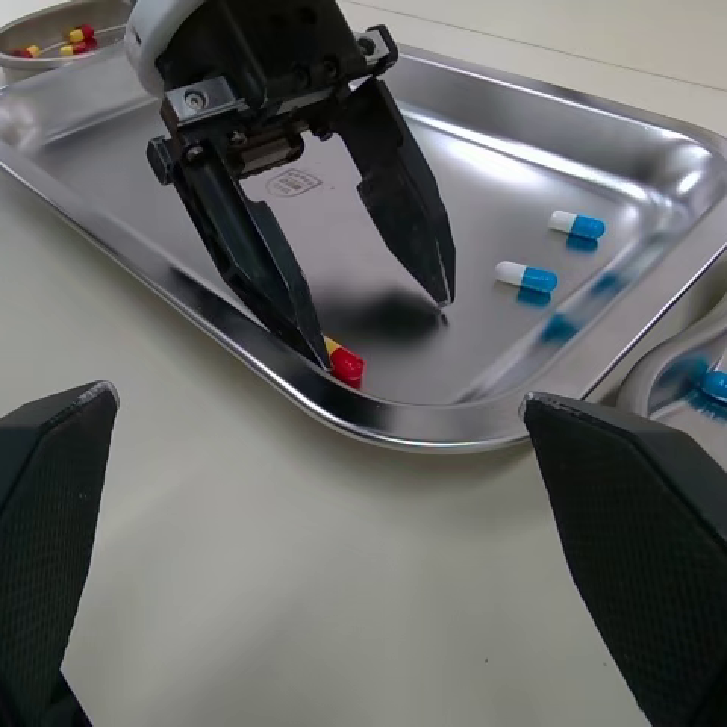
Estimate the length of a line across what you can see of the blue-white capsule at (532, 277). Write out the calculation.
Physical size ≈ 2.2 cm
Edge pixels: (496, 268), (557, 284)
Size in pixels = √((557 - 496)² + (284 - 268)²) = 63 px
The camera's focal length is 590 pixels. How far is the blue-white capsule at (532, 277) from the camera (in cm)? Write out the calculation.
Distance from the camera = focal length · physical size / size in pixels = 590 · 2.2 / 63 = 20.6 cm
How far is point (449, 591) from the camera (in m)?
0.14
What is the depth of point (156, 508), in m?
0.16
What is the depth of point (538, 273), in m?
0.20
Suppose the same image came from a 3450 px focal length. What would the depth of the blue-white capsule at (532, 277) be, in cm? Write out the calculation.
Distance from the camera = focal length · physical size / size in pixels = 3450 · 2.2 / 63 = 120.5 cm
